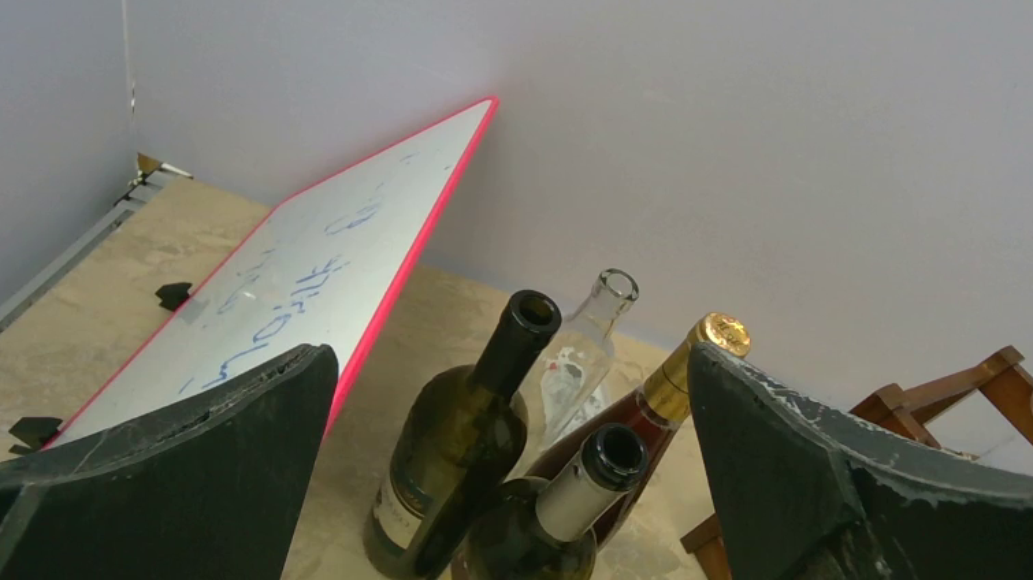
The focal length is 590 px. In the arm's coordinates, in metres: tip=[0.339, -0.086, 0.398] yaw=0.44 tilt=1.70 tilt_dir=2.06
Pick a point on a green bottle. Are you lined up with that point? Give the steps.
Green bottle: pixel (464, 430)
Spot straight below the gripper: below the image
Gap right in the image ≈ 0.033 m
Gap up in the image ≈ 0.100 m
Image right, in the arm's axes = (cos(yaw), sin(yaw)) = (cos(0.44), sin(0.44)) = (0.905, 0.426)
Image up, in the arm's axes = (-sin(yaw), cos(yaw)) = (-0.426, 0.905)
Move = gap right × image right + gap up × image up = 0.033 × (0.905, 0.426) + 0.100 × (-0.426, 0.905) = (-0.013, 0.105) m
Target = tip + move = (0.339, -0.086) + (-0.013, 0.105) = (0.326, 0.019) m
Length of the move = √((-0.013)² + 0.105²) = 0.106 m
Lined up (within 0.02 m)? 0.106 ≥ 0.02, so no
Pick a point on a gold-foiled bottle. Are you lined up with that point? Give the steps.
Gold-foiled bottle: pixel (653, 409)
Spot straight below the gripper: below the image
Gap right in the image ≈ 0.123 m
Gap up in the image ≈ 0.096 m
Image right, in the arm's axes = (cos(yaw), sin(yaw)) = (cos(0.44), sin(0.44)) = (0.905, 0.426)
Image up, in the arm's axes = (-sin(yaw), cos(yaw)) = (-0.426, 0.905)
Move = gap right × image right + gap up × image up = 0.123 × (0.905, 0.426) + 0.096 × (-0.426, 0.905) = (0.070, 0.139) m
Target = tip + move = (0.339, -0.086) + (0.070, 0.139) = (0.409, 0.053) m
Length of the move = √(0.070² + 0.139²) = 0.156 m
Lined up (within 0.02 m)? 0.156 ≥ 0.02, so no
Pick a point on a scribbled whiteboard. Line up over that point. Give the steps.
Scribbled whiteboard: pixel (303, 286)
Spot straight below the gripper: below the image
Gap right in the image ≈ -0.083 m
Gap up in the image ≈ 0.192 m
Image right, in the arm's axes = (cos(yaw), sin(yaw)) = (cos(0.44), sin(0.44)) = (0.905, 0.426)
Image up, in the arm's axes = (-sin(yaw), cos(yaw)) = (-0.426, 0.905)
Move = gap right × image right + gap up × image up = -0.083 × (0.905, 0.426) + 0.192 × (-0.426, 0.905) = (-0.157, 0.138) m
Target = tip + move = (0.339, -0.086) + (-0.157, 0.138) = (0.182, 0.052) m
Length of the move = √((-0.157)² + 0.138²) = 0.209 m
Lined up to begin with (within 0.02 m)? 0.209 ≥ 0.02, so no
